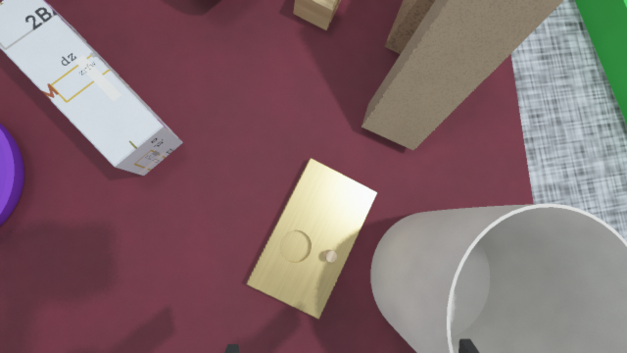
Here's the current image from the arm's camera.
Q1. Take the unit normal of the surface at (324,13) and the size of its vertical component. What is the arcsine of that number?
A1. About 0 degrees.

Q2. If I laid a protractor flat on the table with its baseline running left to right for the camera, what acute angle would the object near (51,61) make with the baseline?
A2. About 46 degrees.

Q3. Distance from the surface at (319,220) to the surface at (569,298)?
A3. About 145 mm.

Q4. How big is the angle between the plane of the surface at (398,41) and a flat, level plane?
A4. About 90 degrees.

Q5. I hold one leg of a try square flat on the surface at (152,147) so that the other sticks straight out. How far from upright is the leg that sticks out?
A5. About 90 degrees.

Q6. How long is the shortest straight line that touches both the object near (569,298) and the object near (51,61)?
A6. About 149 mm.

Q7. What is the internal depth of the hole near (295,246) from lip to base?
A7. About 5 mm.

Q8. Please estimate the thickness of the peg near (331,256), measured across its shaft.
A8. About 7 mm.

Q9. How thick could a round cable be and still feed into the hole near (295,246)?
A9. About 21 mm.

